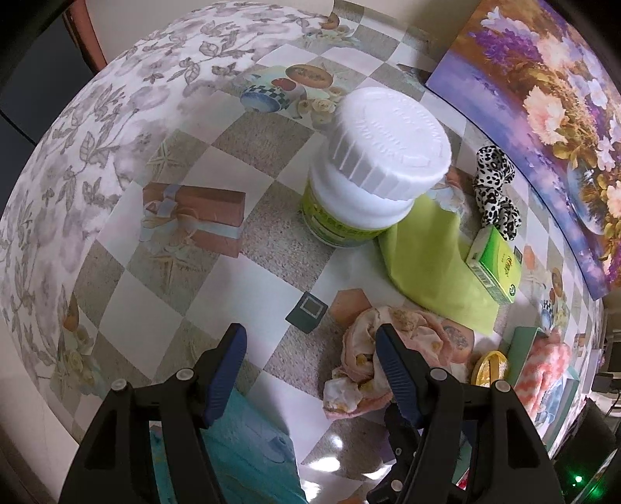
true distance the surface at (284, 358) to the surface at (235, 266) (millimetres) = 73
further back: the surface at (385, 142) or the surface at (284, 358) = surface at (284, 358)
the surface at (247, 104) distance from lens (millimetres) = 182
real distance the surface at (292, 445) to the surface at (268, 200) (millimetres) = 181
